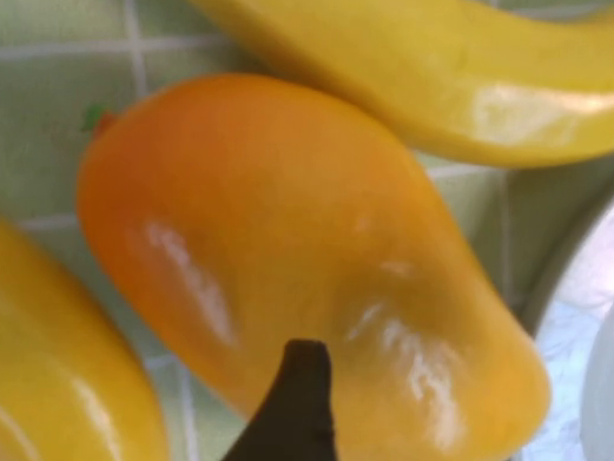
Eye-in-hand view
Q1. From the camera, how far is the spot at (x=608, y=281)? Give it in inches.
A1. The spot at (x=608, y=281) sits about 8.2 in away.

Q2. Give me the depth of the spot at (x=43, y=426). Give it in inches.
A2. Its depth is about 5.5 in.

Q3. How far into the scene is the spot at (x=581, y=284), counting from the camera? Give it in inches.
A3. Somewhere near 8.1 in.

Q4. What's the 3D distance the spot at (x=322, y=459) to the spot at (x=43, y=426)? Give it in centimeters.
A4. Approximately 8.2 cm.

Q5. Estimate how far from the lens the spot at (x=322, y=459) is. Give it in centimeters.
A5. Roughly 8.0 cm from the viewpoint.

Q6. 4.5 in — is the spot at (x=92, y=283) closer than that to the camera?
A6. No.

